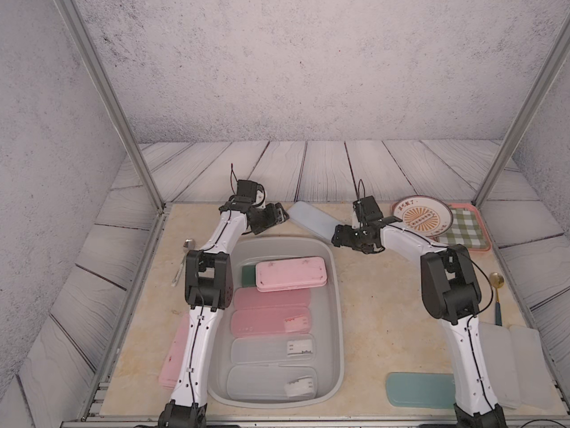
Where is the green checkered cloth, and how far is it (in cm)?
(467, 228), 114.3 cm
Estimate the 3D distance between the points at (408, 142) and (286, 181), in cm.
42.9
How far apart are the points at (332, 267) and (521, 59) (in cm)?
74.6
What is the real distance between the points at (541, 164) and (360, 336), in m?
0.701
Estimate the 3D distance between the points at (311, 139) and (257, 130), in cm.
17.4
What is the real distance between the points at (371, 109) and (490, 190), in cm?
54.0
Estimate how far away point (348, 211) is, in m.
1.228
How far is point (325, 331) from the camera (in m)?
0.909
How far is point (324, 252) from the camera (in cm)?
98.7
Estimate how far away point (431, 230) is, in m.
1.125
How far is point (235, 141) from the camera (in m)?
1.081
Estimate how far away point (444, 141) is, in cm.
108.4
